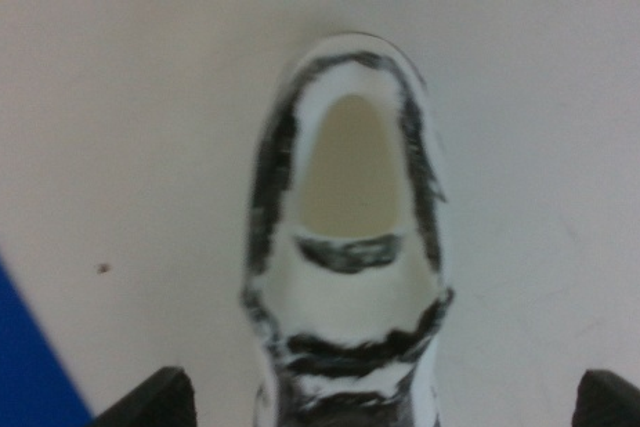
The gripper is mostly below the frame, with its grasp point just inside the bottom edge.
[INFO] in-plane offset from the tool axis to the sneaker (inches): left 0.3, up 0.6
